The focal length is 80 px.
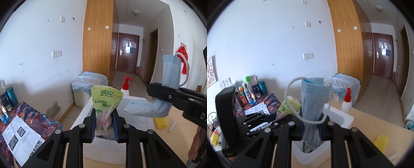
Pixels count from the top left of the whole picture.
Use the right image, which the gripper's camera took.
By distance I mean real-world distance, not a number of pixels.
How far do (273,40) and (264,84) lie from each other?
510mm

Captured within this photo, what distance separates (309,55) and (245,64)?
0.87m

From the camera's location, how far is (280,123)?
0.452ft

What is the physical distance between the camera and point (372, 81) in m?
2.31

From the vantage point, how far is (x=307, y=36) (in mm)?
983

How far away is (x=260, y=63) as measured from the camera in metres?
0.70

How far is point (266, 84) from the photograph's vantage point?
811mm

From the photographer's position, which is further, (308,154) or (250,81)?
(250,81)

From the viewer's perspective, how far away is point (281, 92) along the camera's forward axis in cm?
96.8

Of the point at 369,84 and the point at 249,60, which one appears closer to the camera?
the point at 249,60

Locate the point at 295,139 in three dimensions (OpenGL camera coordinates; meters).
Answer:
(-0.016, -0.051, -0.067)

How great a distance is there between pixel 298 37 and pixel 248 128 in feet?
3.62

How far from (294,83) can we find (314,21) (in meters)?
1.07

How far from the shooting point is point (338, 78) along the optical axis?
1.51 meters

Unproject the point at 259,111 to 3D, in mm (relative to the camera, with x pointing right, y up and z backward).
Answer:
(-394, -181, -498)

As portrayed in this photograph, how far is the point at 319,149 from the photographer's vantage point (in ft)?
0.42

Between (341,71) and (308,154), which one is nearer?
(308,154)
